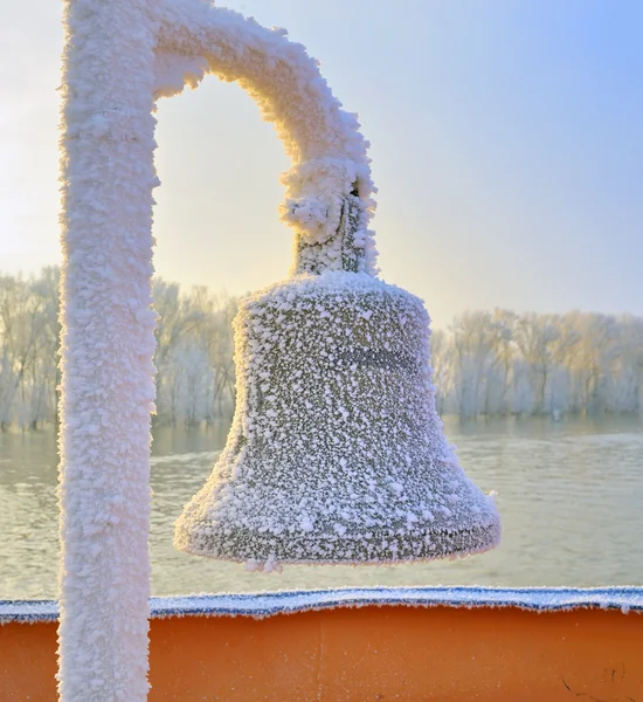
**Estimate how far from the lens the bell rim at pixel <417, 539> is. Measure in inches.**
38.3 inches

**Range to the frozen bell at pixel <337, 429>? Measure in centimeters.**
104.2 centimeters

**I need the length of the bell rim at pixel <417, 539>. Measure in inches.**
10.5 inches

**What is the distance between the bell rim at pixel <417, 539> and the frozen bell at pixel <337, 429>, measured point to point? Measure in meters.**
0.124 meters

